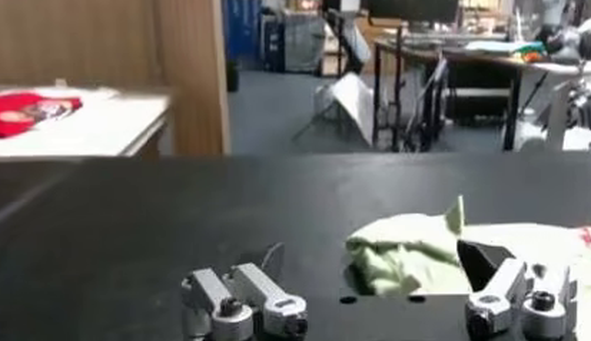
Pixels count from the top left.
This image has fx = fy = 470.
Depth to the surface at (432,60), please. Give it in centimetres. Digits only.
222.2

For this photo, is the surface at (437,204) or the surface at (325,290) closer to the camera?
surface at (325,290)

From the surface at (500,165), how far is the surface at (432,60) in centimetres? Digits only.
172.0

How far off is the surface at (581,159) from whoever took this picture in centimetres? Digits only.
64.5

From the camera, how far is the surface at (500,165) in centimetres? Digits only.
63.2

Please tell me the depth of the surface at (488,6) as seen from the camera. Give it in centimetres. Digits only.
664.4

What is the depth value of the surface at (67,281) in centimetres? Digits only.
40.9

